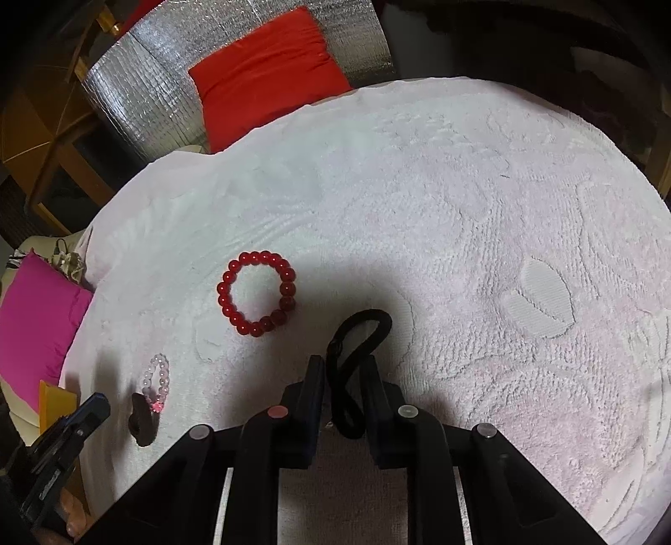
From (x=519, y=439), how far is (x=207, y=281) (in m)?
0.24

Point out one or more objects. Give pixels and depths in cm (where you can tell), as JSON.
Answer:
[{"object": "red bead bracelet", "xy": [257, 294]}, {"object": "red cushion", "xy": [269, 71]}, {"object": "pale pink towel", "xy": [461, 201], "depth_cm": 15.7}]

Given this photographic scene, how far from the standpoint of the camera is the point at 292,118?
364 mm

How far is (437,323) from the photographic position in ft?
0.41

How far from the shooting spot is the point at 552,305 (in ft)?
0.35

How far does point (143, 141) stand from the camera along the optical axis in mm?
637

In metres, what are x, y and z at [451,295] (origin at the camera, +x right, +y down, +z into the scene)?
(0.060, 0.000, 0.130)

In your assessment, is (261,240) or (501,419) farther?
(261,240)

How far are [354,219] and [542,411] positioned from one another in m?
0.17

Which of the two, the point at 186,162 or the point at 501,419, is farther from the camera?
the point at 186,162

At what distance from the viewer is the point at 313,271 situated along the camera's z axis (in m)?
0.16

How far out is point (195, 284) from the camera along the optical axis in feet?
0.67

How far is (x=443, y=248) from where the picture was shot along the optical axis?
145 millimetres

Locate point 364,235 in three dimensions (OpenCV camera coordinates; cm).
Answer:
(1.6, -3.9, 16.6)

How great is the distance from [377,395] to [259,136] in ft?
1.46

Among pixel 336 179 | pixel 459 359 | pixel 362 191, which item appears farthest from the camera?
pixel 336 179

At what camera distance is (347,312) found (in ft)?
0.47

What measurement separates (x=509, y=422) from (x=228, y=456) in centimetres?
11.6
